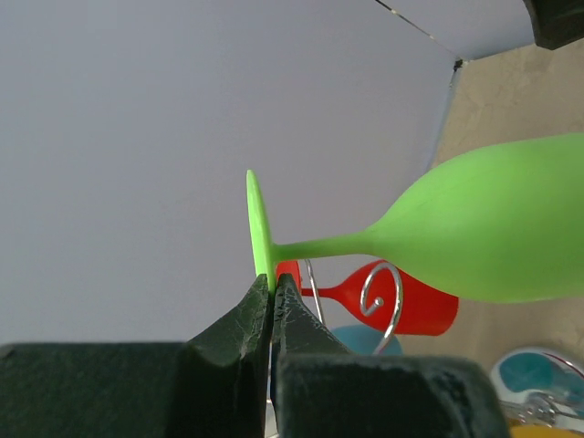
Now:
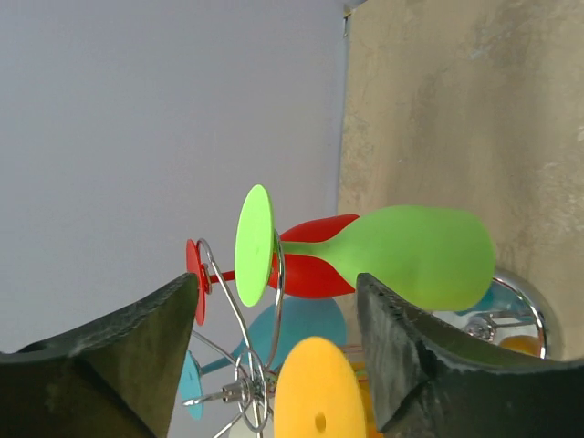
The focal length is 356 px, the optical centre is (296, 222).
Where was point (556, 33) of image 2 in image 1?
out of view
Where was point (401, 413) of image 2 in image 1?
on the gripper
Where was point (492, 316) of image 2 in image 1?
[552, 399]
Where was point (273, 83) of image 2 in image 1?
[372, 117]
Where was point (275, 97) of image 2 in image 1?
[371, 129]
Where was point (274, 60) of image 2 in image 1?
[379, 96]
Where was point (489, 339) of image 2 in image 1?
[547, 424]
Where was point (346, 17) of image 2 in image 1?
[455, 68]
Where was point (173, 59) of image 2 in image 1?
[291, 78]
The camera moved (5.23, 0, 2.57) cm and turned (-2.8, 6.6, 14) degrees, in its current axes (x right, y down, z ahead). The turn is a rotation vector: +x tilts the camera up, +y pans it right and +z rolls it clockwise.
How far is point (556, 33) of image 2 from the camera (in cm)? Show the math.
Match in image 1: out of view, so can't triangulate
Estimated depth ≈ 37.7 cm
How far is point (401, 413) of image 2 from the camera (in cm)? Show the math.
Match in image 1: it moves with the camera, so can't triangulate
Estimated depth ≈ 9.0 cm
